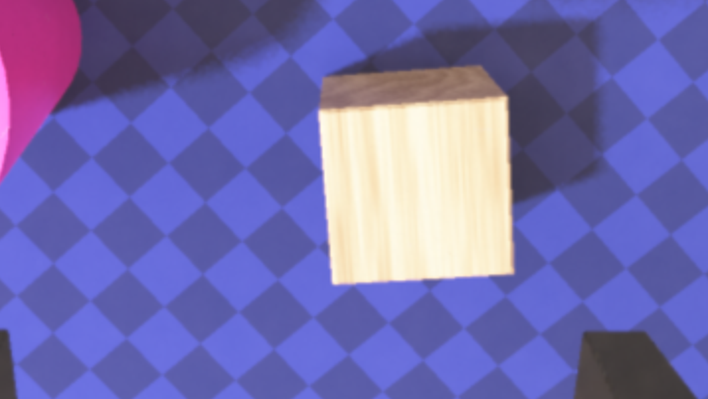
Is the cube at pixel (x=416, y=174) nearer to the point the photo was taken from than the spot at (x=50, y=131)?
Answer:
yes
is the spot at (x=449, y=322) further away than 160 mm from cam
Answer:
yes
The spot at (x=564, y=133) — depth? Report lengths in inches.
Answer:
10.9 in
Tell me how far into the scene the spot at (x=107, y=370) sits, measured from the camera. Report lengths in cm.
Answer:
30.1 cm
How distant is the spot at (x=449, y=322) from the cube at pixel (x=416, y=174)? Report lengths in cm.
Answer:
8.0 cm
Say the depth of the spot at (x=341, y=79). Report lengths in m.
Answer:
0.264 m
